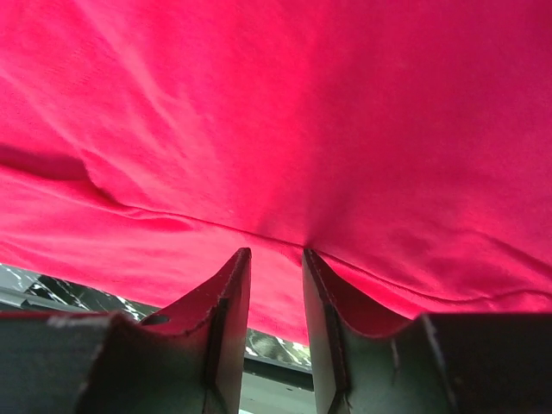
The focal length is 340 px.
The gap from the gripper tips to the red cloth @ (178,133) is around 6 cm.
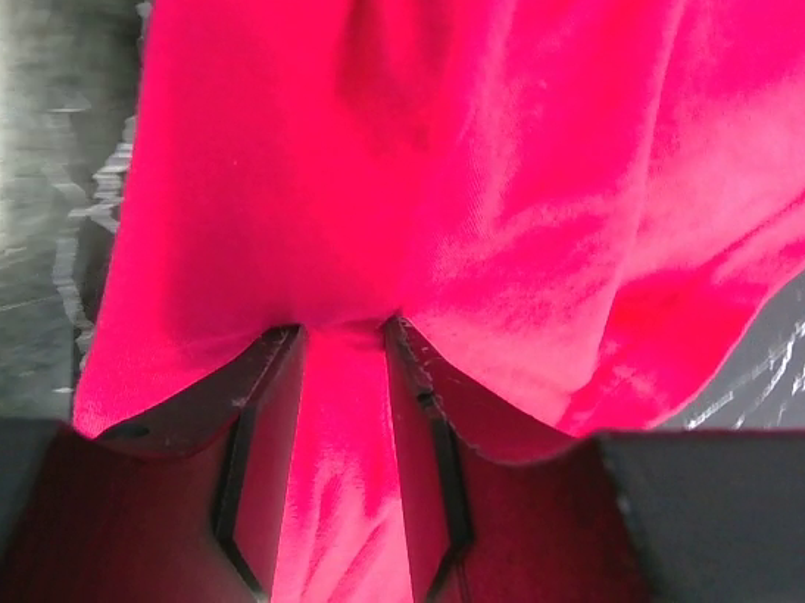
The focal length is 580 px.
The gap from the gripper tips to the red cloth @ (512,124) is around 7 cm.
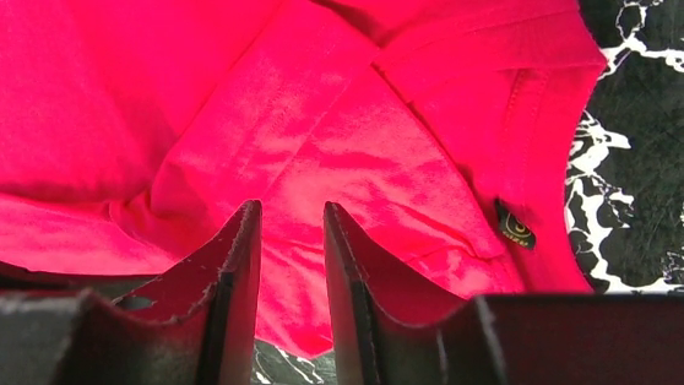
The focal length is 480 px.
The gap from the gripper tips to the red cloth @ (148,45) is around 11 cm.
